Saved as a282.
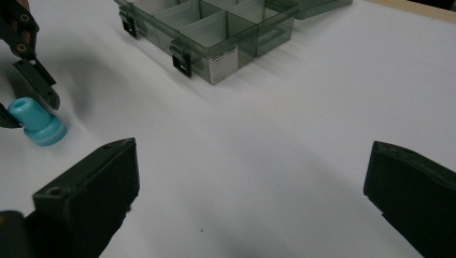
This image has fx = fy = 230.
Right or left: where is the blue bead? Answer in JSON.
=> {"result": "left"}
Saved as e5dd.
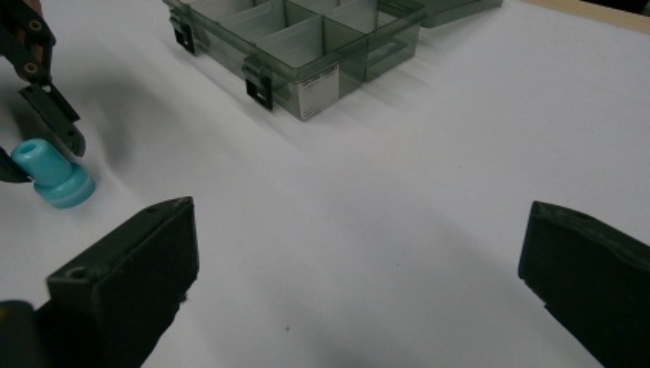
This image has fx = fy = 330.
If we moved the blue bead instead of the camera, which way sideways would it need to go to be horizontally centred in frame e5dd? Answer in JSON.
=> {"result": "right"}
